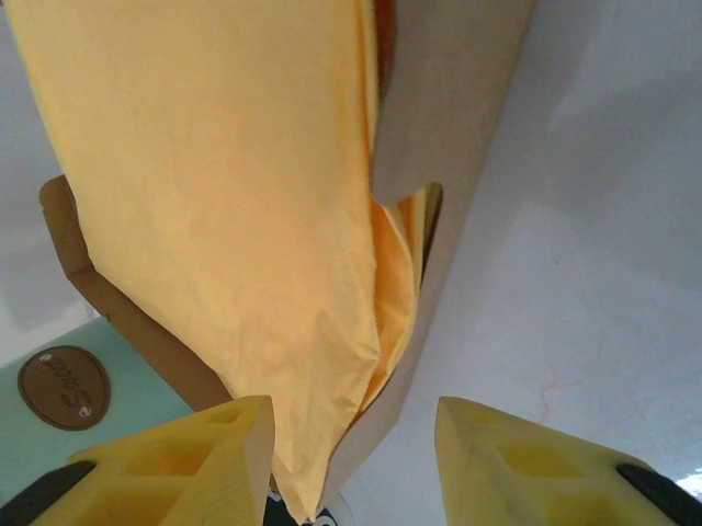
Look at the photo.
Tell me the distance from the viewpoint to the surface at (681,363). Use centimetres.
10.8 centimetres
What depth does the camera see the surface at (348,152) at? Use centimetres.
8.6 centimetres
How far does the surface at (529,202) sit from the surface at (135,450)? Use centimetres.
10.6 centimetres
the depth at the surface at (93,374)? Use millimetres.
254 millimetres
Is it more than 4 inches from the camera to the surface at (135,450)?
No
